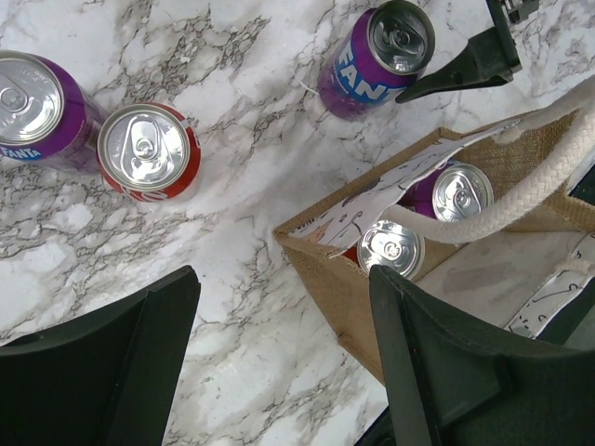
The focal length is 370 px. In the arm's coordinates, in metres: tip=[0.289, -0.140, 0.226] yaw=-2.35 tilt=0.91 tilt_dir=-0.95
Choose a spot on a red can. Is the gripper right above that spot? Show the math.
Red can: pixel (147, 146)
Going straight down, the gripper lands at: (244, 251)
Gap right in the image ≈ -0.068 m
Gap up in the image ≈ 0.070 m
Image right, in the arm's axes = (cos(yaw), sin(yaw)) = (cos(-2.35), sin(-2.35)) = (-0.703, -0.711)
Image up, in the arm's axes = (-sin(yaw), cos(yaw)) = (0.711, -0.703)
Move = gap right * image right + gap up * image up = -0.068 * (-0.703, -0.711) + 0.070 * (0.711, -0.703) = (0.098, -0.001) m
Goal = tip + move = (0.289, -0.140) + (0.098, -0.001) = (0.387, -0.141) m
Length of the move = sqrt(0.098^2 + (-0.001)^2) = 0.098 m
Lined up (within 0.02 m)? 0.098 >= 0.02, so no
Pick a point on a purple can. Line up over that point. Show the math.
Purple can: pixel (50, 120)
Going straight down, the gripper lands at: (244, 251)
Gap right in the image ≈ -0.122 m
Gap up in the image ≈ 0.083 m
Image right, in the arm's axes = (cos(yaw), sin(yaw)) = (cos(-2.35), sin(-2.35)) = (-0.703, -0.711)
Image up, in the arm's axes = (-sin(yaw), cos(yaw)) = (0.711, -0.703)
Move = gap right * image right + gap up * image up = -0.122 * (-0.703, -0.711) + 0.083 * (0.711, -0.703) = (0.145, 0.028) m
Goal = tip + move = (0.289, -0.140) + (0.145, 0.028) = (0.434, -0.112) m
Length of the move = sqrt(0.145^2 + 0.028^2) = 0.148 m
Already lined up (within 0.02 m)? 0.148 >= 0.02, so no
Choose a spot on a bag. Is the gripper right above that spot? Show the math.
Bag: pixel (527, 153)
Going straight down, the gripper lands at: (244, 251)
Gap right in the image ≈ 0.214 m
Gap up in the image ≈ 0.079 m
Image right, in the arm's axes = (cos(yaw), sin(yaw)) = (cos(-2.35), sin(-2.35)) = (-0.703, -0.711)
Image up, in the arm's axes = (-sin(yaw), cos(yaw)) = (0.711, -0.703)
Move = gap right * image right + gap up * image up = 0.214 * (-0.703, -0.711) + 0.079 * (0.711, -0.703) = (-0.094, -0.208) m
Goal = tip + move = (0.289, -0.140) + (-0.094, -0.208) = (0.195, -0.348) m
Length of the move = sqrt((-0.094)^2 + (-0.208)^2) = 0.228 m
Lined up (within 0.02 m)? 0.228 >= 0.02, so no
